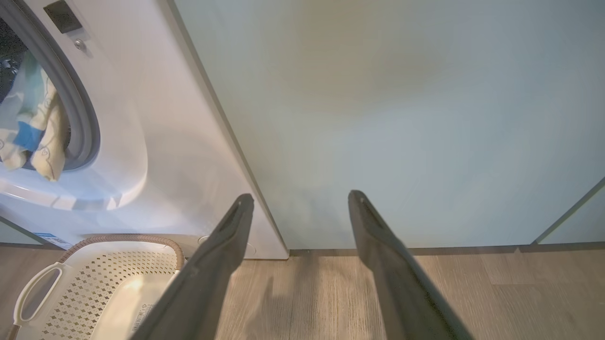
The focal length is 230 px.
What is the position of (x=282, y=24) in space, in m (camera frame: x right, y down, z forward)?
(-0.014, -0.103, 0.157)

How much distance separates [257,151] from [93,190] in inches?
12.68

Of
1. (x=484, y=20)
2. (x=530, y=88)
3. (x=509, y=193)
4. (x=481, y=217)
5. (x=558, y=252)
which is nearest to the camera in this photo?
(x=484, y=20)

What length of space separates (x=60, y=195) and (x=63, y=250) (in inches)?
15.54

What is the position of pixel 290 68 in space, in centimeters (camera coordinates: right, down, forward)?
(-1.0, -8.1, 18.0)

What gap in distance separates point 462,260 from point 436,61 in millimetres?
446

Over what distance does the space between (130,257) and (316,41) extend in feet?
1.88

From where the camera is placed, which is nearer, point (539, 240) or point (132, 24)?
point (132, 24)

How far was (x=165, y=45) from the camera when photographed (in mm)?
172

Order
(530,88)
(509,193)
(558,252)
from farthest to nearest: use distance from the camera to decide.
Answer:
1. (558,252)
2. (509,193)
3. (530,88)

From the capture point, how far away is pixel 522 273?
420 millimetres

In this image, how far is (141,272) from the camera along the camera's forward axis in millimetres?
519

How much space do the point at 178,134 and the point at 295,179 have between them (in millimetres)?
138

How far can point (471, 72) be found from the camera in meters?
0.17

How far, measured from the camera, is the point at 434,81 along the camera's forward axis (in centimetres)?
18.2

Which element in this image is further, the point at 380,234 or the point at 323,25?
the point at 323,25

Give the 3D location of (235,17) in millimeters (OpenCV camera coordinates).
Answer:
(-47, -107, 155)

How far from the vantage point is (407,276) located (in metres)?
0.07

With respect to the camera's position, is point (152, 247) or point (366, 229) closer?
point (366, 229)

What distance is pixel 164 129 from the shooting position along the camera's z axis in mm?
234

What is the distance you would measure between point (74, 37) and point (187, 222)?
0.28m

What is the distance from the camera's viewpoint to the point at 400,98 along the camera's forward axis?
0.19 metres

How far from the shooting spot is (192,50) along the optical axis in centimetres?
17.4
